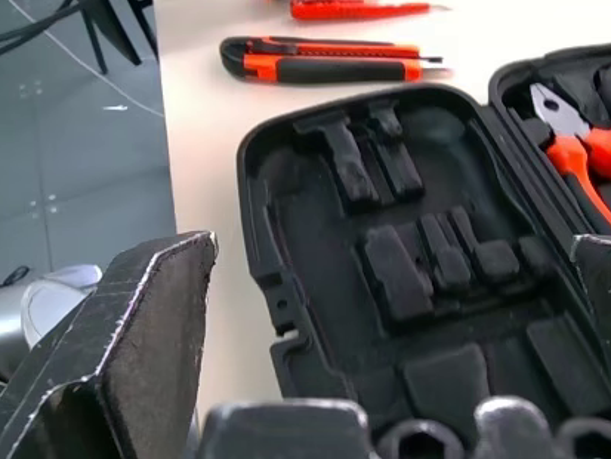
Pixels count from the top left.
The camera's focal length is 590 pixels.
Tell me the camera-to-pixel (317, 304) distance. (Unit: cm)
28.2
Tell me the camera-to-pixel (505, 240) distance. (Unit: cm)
28.0
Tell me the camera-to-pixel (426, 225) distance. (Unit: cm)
28.8
